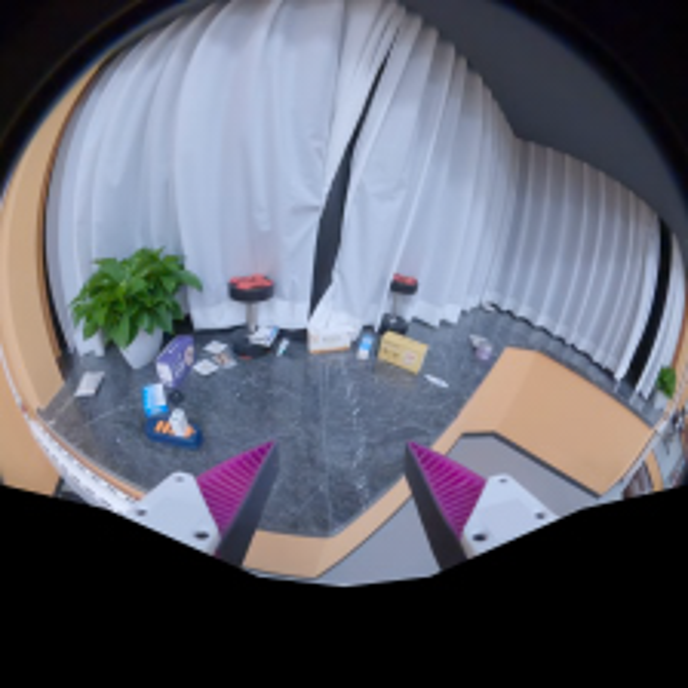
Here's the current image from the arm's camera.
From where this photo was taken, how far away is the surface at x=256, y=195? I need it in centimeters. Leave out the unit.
69.3
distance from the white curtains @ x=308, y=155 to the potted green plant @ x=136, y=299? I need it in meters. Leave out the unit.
0.663
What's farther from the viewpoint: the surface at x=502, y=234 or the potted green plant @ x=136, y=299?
surface at x=502, y=234
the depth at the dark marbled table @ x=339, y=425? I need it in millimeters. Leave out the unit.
728
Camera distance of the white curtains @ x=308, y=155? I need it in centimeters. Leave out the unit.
65.8
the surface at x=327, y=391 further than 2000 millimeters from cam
No.
